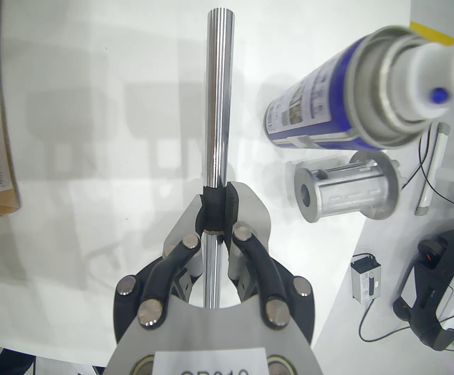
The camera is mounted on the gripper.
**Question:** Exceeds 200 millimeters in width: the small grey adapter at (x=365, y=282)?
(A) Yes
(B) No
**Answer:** B

